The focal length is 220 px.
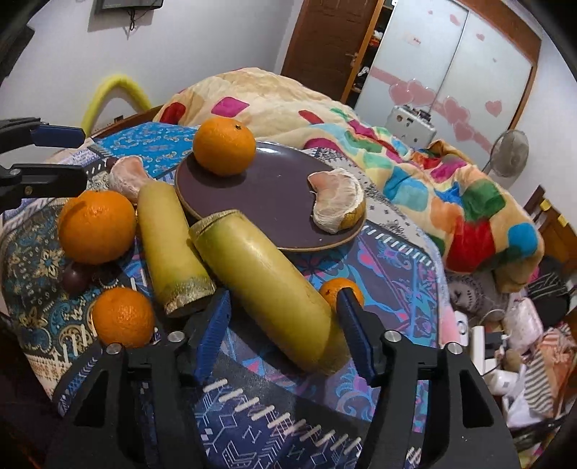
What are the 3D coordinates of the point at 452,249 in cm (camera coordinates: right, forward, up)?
(39.3, 40.3, -2.4)

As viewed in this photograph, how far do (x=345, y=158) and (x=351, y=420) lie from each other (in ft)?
1.36

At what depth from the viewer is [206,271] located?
0.12 m

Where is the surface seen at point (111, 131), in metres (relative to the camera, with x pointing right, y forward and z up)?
(-0.497, 0.452, 0.316)

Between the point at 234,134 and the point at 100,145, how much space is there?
0.789 feet

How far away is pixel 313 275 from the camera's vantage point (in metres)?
0.17

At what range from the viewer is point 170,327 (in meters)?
0.11

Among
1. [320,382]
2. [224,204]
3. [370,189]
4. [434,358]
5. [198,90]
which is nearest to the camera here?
[434,358]

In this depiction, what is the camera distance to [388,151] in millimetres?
603

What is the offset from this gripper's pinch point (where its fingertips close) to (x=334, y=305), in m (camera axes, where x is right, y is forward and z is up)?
(0.032, 0.003, -0.004)

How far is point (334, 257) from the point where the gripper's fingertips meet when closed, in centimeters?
8.0

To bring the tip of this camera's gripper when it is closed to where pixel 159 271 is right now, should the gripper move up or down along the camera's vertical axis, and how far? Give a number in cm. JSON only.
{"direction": "up", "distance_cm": 1.9}

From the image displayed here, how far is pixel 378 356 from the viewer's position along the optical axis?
65 millimetres

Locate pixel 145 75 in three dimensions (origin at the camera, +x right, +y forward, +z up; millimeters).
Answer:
(-814, 873, 983)

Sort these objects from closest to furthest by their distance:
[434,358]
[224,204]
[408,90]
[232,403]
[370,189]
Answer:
[434,358]
[232,403]
[224,204]
[370,189]
[408,90]

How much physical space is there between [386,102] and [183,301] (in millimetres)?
2072

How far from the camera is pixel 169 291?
10.2 cm

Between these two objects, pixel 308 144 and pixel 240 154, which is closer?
pixel 240 154

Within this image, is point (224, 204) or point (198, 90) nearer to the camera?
point (224, 204)

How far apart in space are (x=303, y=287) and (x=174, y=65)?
65.05 inches

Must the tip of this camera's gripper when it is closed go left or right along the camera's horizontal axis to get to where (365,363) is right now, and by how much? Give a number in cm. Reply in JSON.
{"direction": "right", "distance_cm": 2.8}

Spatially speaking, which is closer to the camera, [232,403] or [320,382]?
[232,403]

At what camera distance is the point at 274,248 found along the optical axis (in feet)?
0.39

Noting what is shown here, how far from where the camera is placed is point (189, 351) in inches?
2.63

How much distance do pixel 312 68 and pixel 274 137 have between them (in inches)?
92.72

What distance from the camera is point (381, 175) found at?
456mm

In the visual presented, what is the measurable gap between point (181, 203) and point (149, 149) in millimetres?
165
